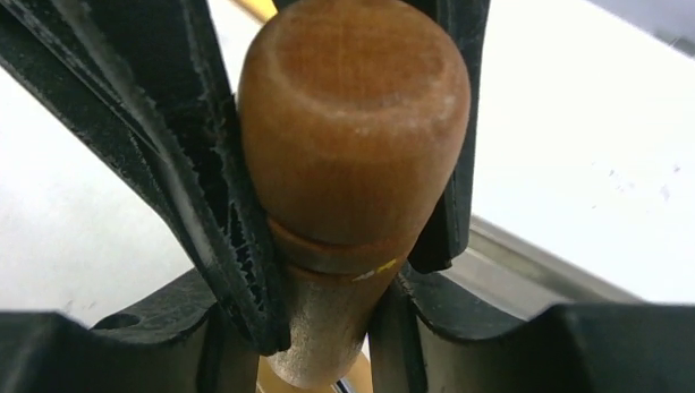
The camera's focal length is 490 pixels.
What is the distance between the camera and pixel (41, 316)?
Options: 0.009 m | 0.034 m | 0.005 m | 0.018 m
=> 0.034 m
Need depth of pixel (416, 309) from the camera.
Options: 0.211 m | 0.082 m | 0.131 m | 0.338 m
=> 0.082 m
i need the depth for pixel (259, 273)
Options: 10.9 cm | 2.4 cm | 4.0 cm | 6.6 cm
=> 6.6 cm
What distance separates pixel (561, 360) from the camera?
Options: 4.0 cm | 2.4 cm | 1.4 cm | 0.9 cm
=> 4.0 cm
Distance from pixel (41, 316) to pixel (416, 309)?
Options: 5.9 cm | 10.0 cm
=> 5.9 cm
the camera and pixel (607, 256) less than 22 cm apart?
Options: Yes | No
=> No
